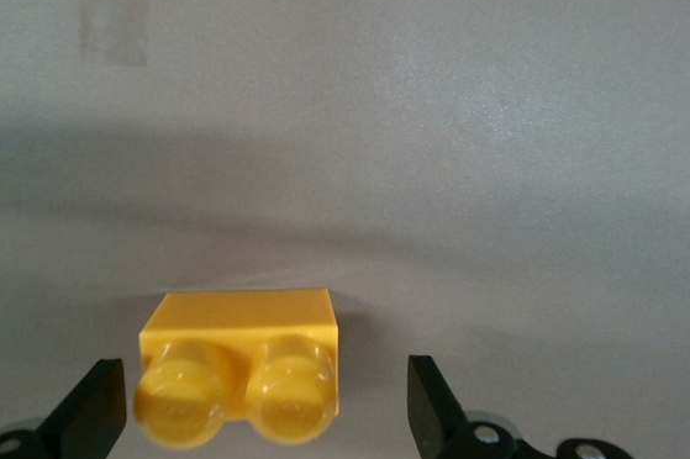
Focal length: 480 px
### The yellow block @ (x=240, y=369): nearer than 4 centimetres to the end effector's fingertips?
yes

